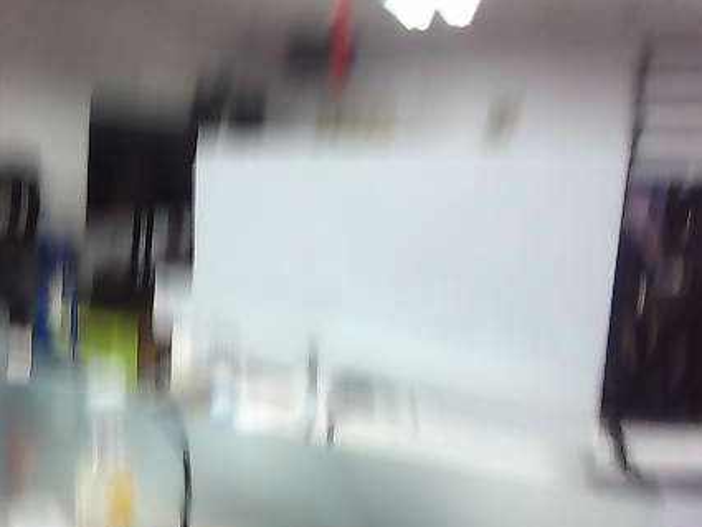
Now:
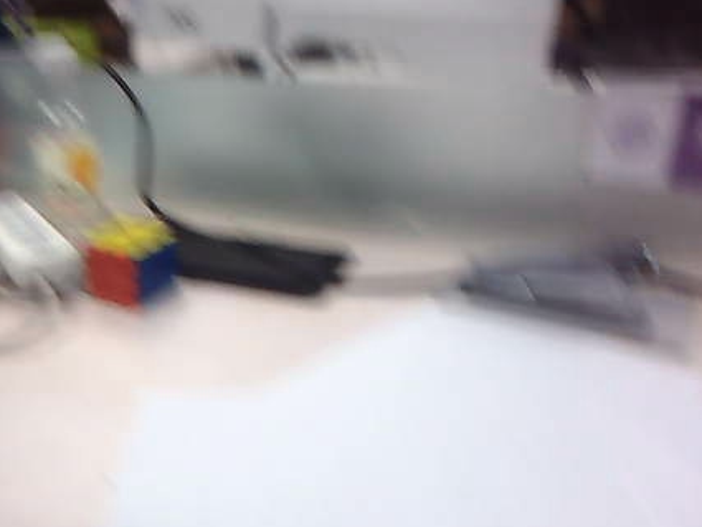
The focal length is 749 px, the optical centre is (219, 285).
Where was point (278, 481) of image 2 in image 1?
out of view
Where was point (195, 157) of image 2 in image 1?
[236, 504]
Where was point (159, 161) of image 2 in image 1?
[198, 502]
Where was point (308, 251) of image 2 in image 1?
out of view
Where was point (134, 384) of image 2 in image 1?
out of view
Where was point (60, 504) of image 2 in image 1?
out of view
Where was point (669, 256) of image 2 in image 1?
out of view
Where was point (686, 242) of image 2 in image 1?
out of view
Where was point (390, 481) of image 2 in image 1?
out of view
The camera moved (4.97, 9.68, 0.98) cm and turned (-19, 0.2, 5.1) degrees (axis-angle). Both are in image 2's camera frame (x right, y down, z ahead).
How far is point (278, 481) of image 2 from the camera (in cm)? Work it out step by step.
In image 1: out of view, so can't triangulate
Estimated depth ≈ 44.5 cm
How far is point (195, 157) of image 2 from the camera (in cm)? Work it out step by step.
In image 1: (236, 504)
Lens distortion: small
With the camera's turn undone = (236, 504) rotated by (19, -0.2, -5.1) degrees = (241, 248)
Disparity in y = 248 − 157 = 91 px
Pixels from centre = 248 − 285 = -37 px
Depth = (focal length × move down − pixels from centre × move ahead) ÷ disparity = (749 × 9.68 − (-37) × 0.98) ÷ 91 = (7250.32 − (-36.26)) ÷ 91 = 7286.58 ÷ 91 = 80.1 cm
